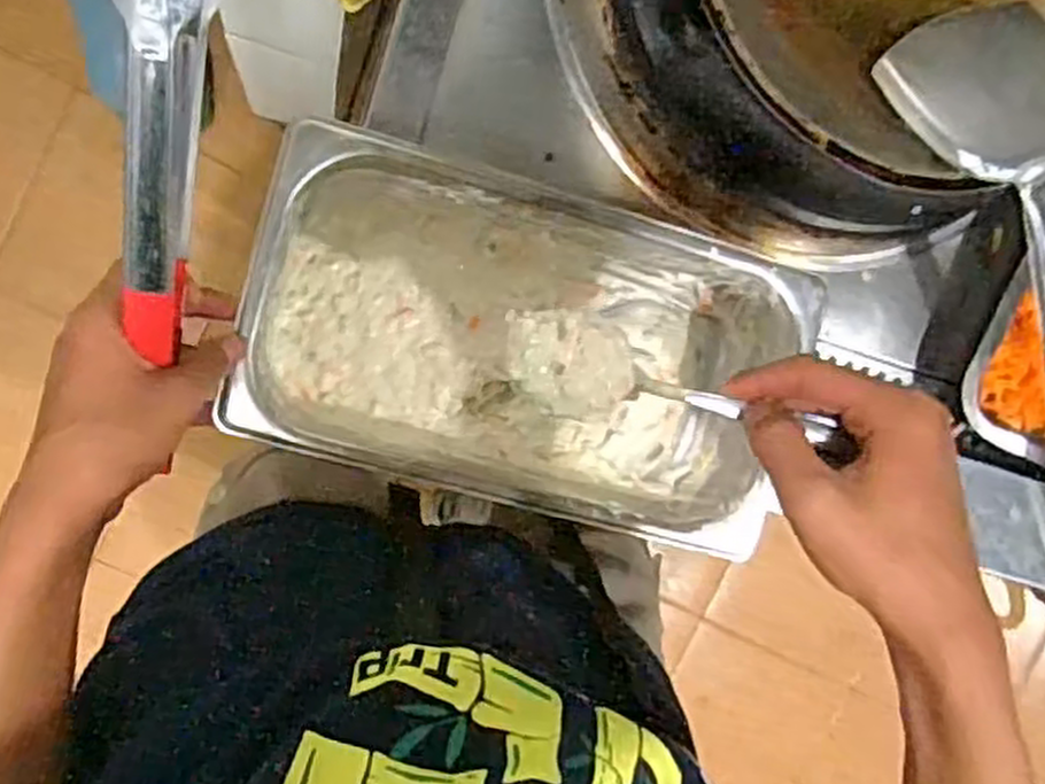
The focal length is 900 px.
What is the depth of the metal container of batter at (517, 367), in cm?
53.6
